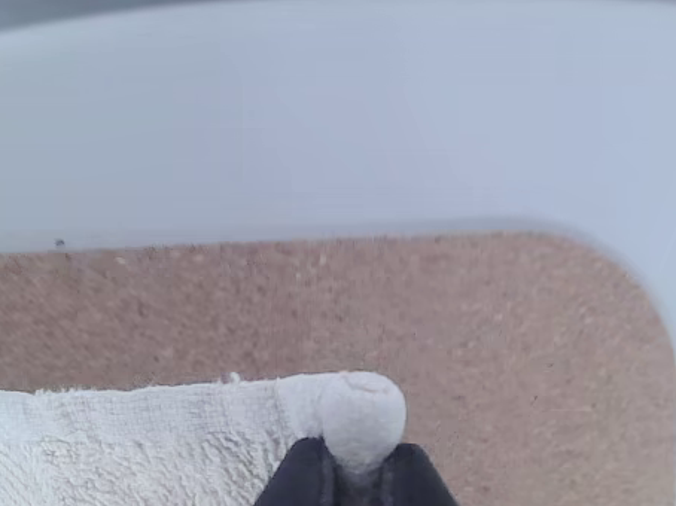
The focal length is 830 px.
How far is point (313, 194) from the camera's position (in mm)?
191

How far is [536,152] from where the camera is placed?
0.633 ft

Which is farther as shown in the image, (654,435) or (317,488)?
(654,435)

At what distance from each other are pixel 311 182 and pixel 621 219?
0.076 m

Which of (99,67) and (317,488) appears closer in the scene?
(317,488)

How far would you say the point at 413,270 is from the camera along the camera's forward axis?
189 mm

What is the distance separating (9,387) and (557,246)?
13.8cm

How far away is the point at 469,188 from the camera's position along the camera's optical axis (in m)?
0.192

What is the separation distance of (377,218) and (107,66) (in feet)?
0.253

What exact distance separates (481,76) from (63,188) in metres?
0.106

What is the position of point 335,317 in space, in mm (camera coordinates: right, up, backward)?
(-1, -15, -188)

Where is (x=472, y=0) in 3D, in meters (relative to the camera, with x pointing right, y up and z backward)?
(0.033, 0.064, -0.197)

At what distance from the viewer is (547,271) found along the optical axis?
189 millimetres

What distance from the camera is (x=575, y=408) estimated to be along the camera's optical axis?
188 mm

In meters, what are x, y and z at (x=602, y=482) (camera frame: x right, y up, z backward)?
(0.065, -0.057, -0.187)

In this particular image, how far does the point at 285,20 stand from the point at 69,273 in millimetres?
81

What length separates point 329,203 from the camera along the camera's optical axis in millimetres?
191

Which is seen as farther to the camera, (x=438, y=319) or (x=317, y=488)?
(x=438, y=319)

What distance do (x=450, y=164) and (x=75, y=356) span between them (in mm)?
101

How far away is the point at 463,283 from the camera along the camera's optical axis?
0.189 m

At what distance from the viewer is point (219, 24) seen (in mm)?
195
